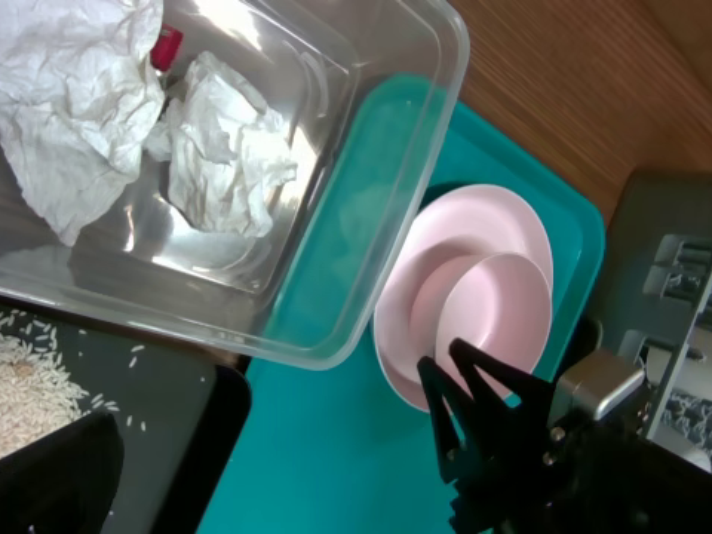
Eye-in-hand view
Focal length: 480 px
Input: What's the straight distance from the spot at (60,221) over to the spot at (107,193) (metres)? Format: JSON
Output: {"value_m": 0.027}
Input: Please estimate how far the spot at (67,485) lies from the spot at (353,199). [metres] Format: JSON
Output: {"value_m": 0.243}
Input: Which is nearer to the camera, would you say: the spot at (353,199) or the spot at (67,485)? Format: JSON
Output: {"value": "spot at (67,485)"}
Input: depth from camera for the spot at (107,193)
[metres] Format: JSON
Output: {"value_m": 0.242}
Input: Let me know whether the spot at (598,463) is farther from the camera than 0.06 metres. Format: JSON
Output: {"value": true}
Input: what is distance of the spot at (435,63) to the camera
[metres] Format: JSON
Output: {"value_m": 0.245}
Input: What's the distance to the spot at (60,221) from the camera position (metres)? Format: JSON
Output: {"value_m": 0.238}
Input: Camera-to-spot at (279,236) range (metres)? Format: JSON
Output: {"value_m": 0.313}
